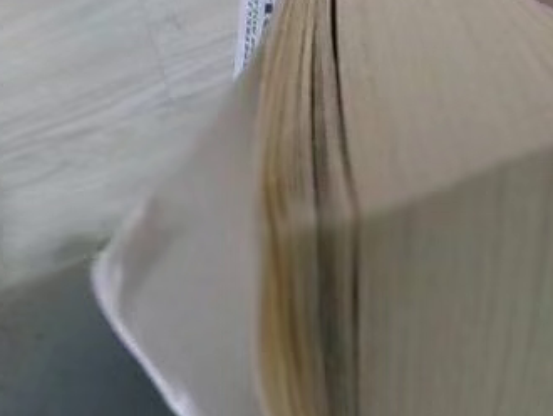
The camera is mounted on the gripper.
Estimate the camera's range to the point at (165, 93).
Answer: It's 69.4cm away.
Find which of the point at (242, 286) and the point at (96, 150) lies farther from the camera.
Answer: The point at (96, 150), it's more distant.
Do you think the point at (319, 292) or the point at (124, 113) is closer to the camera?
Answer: The point at (319, 292) is nearer the lens.
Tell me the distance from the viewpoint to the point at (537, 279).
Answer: Roughly 5.5cm from the viewpoint.
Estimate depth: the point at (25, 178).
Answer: 73.9cm.
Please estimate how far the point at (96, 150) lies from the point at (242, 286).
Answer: The distance is about 67.8cm.
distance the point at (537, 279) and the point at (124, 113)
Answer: Close to 68.0cm.
